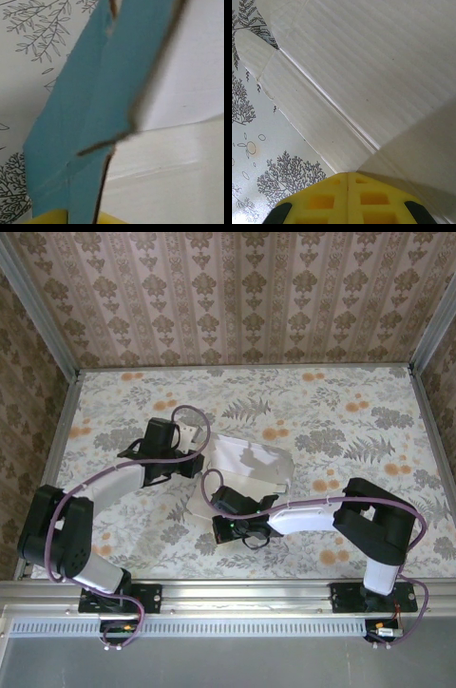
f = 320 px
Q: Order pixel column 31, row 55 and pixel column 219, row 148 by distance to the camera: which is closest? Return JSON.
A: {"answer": "pixel column 31, row 55"}
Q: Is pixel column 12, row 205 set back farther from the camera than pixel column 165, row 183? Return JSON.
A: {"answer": false}
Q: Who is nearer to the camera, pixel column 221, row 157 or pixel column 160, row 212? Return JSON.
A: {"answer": "pixel column 160, row 212"}
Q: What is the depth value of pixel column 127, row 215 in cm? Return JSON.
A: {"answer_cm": 18.6}
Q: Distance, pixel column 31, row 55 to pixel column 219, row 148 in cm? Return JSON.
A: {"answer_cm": 13.7}
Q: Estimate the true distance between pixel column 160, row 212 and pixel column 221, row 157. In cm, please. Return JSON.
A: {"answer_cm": 6.0}
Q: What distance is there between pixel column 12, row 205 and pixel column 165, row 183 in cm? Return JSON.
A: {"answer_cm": 9.3}
